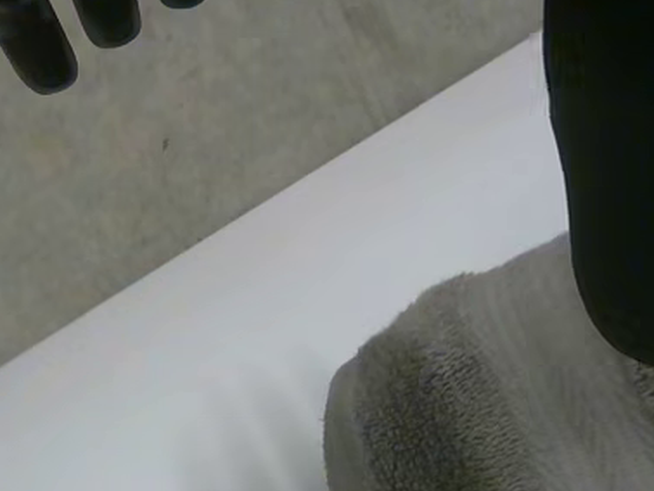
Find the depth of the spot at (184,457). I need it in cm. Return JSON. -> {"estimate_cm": 42.5}
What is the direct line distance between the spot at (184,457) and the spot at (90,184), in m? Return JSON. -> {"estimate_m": 0.312}
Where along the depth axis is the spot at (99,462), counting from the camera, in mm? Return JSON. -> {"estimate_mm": 450}
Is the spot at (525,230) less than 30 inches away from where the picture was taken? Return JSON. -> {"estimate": true}
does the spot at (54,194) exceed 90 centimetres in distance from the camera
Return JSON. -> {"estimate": false}
